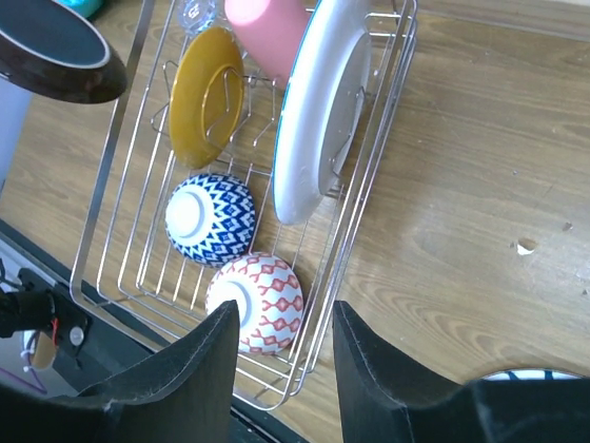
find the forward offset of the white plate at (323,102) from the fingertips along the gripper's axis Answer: 17.5 centimeters
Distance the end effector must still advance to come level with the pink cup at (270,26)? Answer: 32.0 centimeters
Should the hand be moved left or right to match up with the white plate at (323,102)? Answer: right
